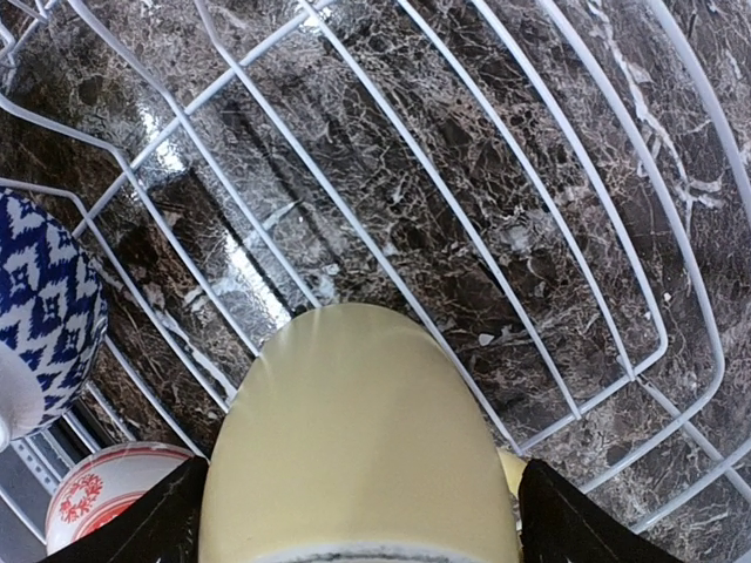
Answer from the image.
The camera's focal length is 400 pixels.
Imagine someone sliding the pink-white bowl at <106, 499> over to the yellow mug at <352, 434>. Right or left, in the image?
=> right
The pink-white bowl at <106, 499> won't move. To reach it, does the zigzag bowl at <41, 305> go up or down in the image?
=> down
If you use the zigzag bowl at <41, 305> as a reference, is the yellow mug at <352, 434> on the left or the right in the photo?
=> right
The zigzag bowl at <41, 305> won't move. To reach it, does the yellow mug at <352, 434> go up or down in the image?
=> up
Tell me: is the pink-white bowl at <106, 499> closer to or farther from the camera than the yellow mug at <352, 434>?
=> farther
